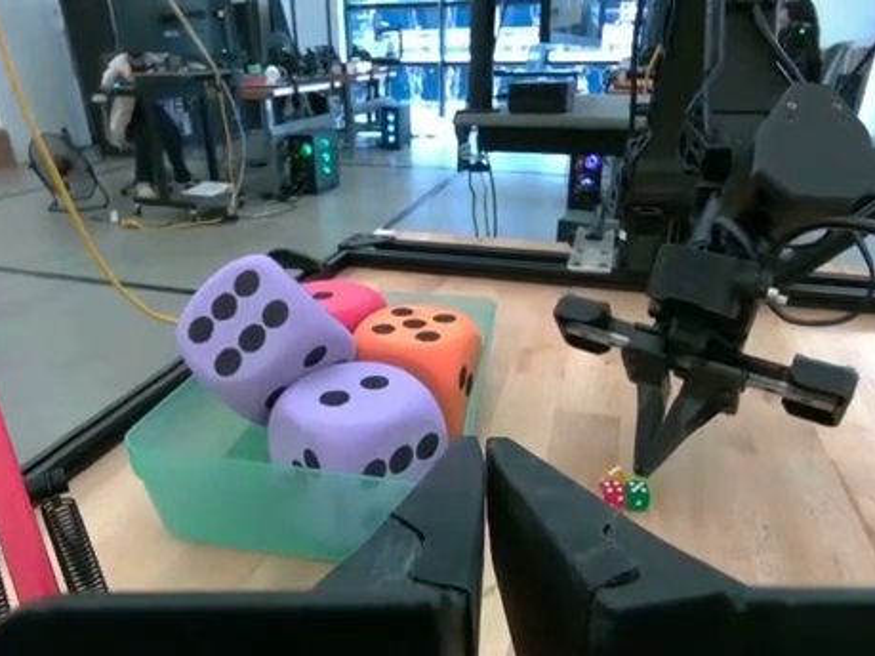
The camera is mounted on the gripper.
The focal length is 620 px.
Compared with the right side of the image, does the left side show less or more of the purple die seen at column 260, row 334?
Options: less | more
more

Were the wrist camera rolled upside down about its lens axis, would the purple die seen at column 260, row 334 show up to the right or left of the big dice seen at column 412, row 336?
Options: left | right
right

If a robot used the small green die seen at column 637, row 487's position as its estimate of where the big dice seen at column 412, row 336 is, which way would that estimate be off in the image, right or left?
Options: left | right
right

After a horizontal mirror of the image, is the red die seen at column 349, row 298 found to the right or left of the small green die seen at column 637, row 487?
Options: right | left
right

